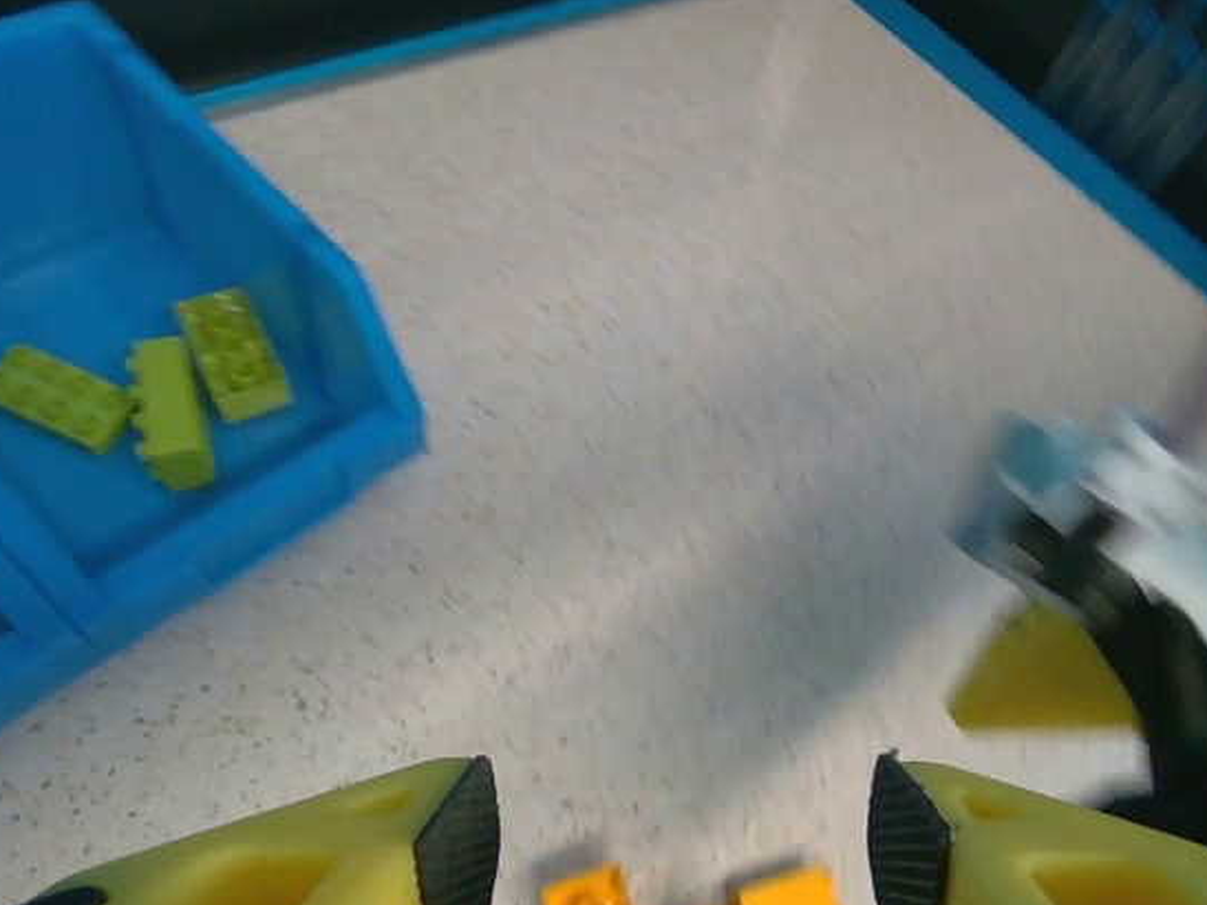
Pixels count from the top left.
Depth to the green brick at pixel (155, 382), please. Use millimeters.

The green brick at pixel (155, 382) sits about 379 mm away.

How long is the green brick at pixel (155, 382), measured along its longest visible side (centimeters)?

Looks like 7.0 cm.

